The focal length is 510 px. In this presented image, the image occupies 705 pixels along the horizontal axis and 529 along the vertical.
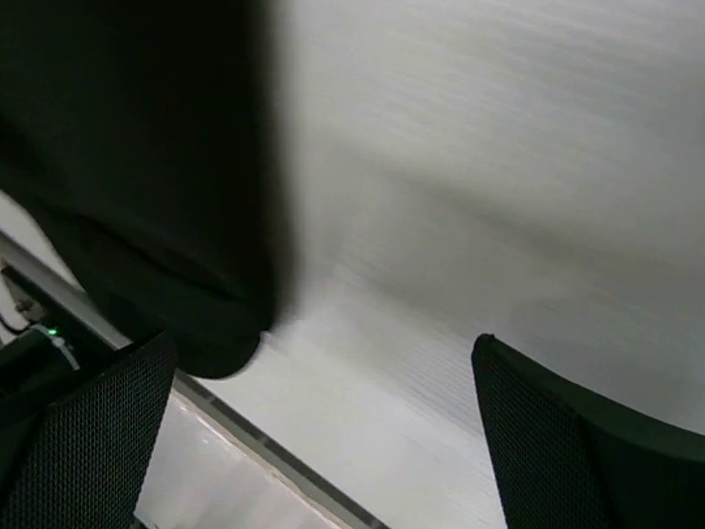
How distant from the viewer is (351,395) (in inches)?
9.10

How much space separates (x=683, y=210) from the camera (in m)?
0.110

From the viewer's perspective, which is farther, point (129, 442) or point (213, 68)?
point (213, 68)

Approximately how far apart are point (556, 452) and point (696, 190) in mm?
62

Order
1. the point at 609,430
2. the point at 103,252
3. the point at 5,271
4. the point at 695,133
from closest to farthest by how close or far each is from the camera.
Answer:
the point at 609,430, the point at 695,133, the point at 103,252, the point at 5,271

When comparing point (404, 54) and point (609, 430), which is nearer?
point (609, 430)

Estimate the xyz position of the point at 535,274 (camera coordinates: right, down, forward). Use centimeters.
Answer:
(5.0, 0.3, 14.0)

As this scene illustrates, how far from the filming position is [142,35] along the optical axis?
157 mm

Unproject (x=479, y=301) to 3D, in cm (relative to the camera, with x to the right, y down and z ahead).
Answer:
(3.9, 1.1, 15.7)

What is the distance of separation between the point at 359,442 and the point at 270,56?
18.1cm

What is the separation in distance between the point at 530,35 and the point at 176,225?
143mm

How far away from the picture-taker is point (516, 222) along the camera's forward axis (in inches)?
5.32

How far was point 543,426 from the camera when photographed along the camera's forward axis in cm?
9.8

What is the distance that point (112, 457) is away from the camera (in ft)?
0.353

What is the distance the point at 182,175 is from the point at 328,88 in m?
0.067

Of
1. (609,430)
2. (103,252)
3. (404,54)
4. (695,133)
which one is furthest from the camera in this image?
(103,252)

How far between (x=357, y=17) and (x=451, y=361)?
112 mm

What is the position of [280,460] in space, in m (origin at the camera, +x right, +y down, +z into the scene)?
(-0.048, 0.130, 0.333)

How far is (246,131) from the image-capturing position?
0.171m

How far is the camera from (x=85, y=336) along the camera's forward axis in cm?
42.7

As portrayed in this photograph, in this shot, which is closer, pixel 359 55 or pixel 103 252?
pixel 359 55

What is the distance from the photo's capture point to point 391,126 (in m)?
0.142
